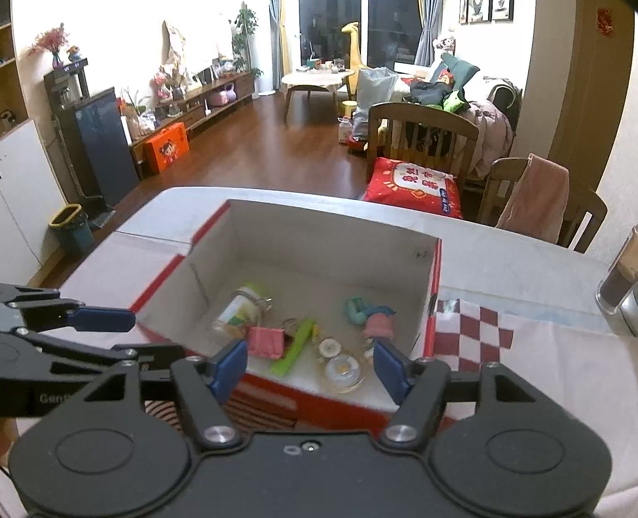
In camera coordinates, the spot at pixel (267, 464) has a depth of 46 millimeters.
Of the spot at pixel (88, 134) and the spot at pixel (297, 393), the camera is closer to the spot at pixel (297, 393).
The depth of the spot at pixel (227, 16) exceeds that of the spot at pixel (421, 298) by 2691 millimeters.
